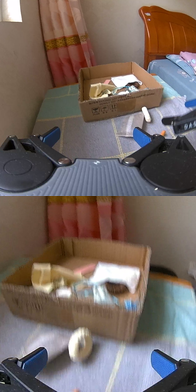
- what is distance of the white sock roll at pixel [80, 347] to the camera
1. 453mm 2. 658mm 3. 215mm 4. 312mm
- 3.
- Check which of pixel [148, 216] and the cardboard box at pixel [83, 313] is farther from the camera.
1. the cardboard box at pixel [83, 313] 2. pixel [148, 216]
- 2.
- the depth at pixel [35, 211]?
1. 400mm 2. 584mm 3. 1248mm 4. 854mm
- 2.
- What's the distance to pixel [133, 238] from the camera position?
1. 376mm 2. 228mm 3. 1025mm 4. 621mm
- 3.
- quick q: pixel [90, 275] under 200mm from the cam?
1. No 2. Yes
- 1.
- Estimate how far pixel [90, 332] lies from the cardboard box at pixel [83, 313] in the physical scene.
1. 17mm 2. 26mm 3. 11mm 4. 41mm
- 4.
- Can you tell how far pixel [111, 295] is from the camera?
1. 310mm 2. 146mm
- 1.
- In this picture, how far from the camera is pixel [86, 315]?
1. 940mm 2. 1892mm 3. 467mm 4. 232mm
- 4.
